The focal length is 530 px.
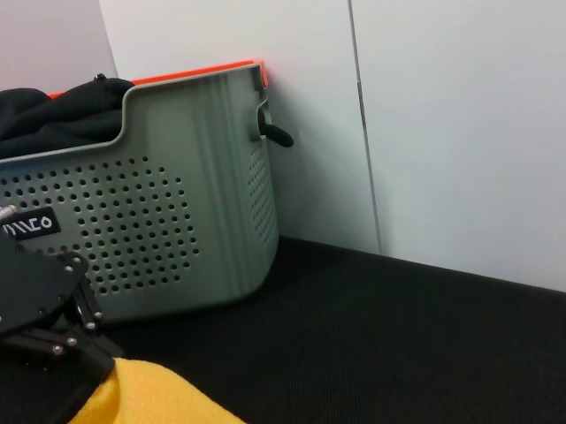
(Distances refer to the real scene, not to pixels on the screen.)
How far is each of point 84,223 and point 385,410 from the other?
266 millimetres

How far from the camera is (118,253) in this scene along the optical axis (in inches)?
17.12

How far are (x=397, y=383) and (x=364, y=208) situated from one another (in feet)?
0.736

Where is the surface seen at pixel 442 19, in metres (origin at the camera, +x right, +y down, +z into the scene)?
(0.114, -0.144, 0.401)

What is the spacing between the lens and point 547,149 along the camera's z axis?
1.239 ft

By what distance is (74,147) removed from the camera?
395 mm

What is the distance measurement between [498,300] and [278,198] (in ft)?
0.900

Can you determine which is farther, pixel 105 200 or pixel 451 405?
pixel 105 200

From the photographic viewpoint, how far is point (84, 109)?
0.422 meters

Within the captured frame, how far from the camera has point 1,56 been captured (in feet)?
2.191

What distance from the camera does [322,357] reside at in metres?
0.363

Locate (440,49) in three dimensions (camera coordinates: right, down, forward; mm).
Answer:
(115, -125, 409)

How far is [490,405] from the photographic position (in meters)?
0.295

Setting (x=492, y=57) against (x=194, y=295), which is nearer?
(x=492, y=57)

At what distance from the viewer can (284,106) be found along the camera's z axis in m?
0.552

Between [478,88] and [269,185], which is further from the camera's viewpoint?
[269,185]

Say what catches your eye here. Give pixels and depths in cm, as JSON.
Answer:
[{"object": "storage box", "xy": [177, 221], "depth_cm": 42.3}, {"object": "small black label", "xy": [27, 226], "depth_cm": 42.2}, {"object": "black cloth", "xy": [53, 111], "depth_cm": 41.9}, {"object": "white wall", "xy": [442, 133], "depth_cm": 43.3}]

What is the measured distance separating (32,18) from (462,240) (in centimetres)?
59.6
